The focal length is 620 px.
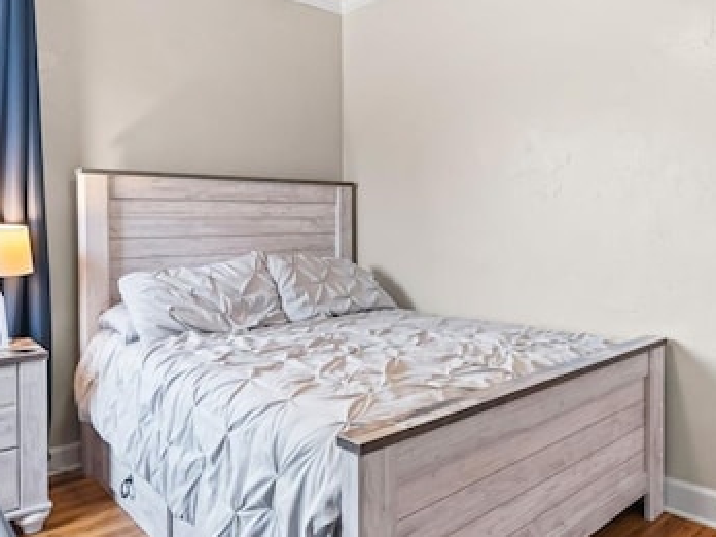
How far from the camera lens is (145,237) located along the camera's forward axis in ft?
10.8

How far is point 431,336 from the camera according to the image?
8.82 ft

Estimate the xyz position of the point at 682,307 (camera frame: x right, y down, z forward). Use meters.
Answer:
(1.28, 0.16, 2.29)

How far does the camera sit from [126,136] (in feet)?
11.0

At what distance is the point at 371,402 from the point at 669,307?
1.37 m

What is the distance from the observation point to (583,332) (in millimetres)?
2650

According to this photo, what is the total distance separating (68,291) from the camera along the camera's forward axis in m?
3.25

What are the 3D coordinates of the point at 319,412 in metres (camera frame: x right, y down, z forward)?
(-0.09, 0.37, 1.66)

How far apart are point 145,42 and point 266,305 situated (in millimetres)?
1504

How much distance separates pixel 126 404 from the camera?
2543 millimetres

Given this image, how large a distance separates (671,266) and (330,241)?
7.12 ft

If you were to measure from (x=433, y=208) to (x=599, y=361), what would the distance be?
1659 millimetres

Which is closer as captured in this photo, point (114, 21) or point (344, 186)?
point (114, 21)

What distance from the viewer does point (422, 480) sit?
152 cm

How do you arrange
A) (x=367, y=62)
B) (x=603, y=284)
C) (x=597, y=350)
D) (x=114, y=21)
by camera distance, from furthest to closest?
(x=367, y=62) > (x=114, y=21) > (x=603, y=284) > (x=597, y=350)

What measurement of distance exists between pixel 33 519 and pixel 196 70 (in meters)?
2.23

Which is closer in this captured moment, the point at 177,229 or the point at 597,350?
the point at 597,350

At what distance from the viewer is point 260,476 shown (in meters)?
1.67

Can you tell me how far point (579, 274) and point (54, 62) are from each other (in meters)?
2.62

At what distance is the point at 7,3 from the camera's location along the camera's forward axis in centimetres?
289

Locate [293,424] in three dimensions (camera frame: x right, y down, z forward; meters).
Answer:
(-0.15, 0.40, 1.65)

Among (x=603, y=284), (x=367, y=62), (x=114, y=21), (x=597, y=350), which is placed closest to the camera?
(x=597, y=350)

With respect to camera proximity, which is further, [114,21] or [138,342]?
[114,21]
